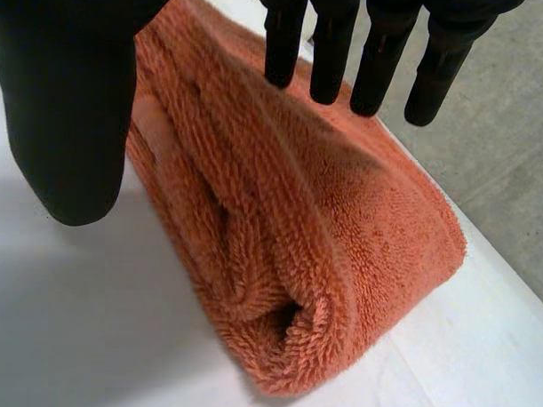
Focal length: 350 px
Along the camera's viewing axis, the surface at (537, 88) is 0.592 m out.
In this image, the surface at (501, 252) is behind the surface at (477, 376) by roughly 0.391 m.
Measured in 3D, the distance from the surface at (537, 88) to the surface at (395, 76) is 0.262 m.
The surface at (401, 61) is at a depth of 0.756 m.
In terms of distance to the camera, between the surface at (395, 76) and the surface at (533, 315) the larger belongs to the surface at (395, 76).
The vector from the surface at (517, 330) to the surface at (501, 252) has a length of 0.319 m.
